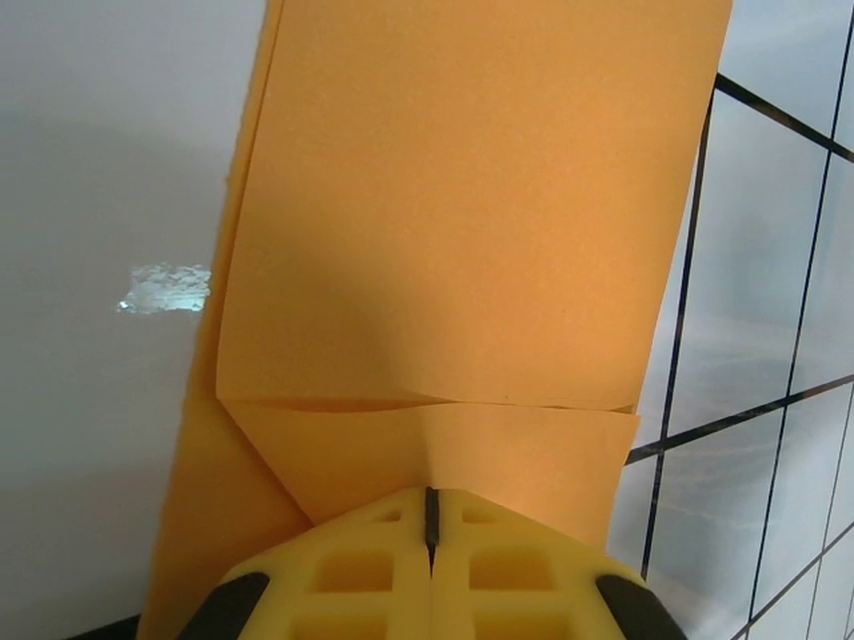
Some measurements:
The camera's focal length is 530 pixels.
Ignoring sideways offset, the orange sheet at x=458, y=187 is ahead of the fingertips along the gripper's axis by 2.1 centimeters.
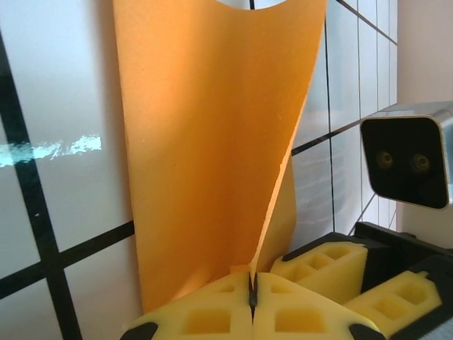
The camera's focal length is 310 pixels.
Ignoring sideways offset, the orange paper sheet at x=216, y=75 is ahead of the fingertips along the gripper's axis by 4.4 centimeters.
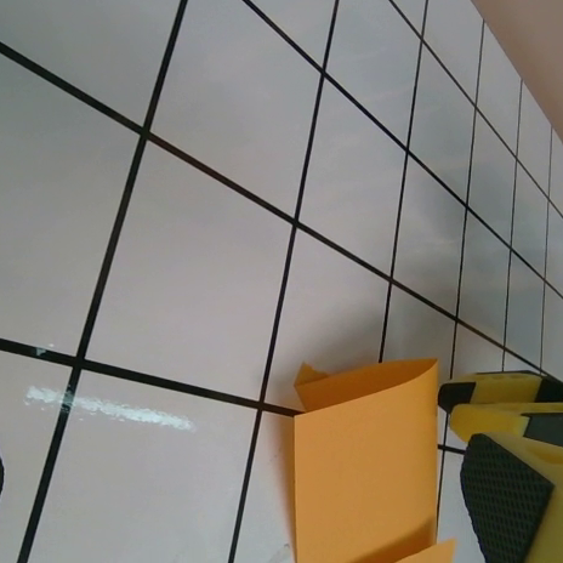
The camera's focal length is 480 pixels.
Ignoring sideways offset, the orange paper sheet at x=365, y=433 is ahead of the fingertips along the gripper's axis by 12.2 centimeters.
